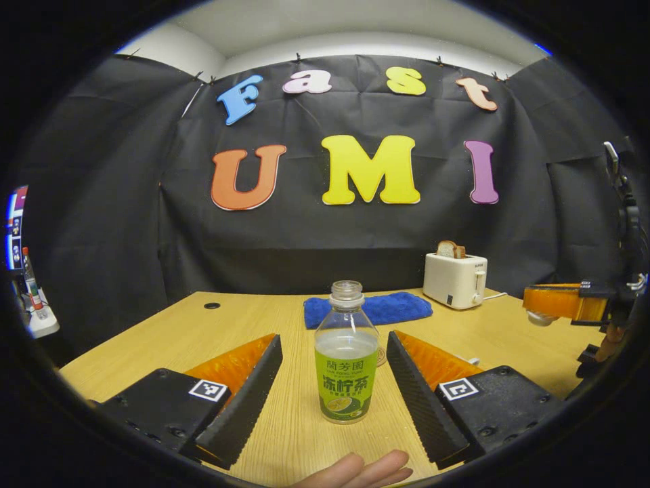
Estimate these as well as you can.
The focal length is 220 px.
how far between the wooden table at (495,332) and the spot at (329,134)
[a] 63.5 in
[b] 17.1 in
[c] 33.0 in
[c] 33.0 in
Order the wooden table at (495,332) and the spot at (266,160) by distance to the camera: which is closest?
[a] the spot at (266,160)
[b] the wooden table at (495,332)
[b] the wooden table at (495,332)
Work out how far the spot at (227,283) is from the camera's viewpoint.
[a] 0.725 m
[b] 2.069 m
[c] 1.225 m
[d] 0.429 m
[a] 0.725 m
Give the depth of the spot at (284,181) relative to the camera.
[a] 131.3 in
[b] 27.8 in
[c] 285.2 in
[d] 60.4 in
[b] 27.8 in
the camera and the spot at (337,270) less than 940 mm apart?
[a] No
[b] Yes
[b] Yes
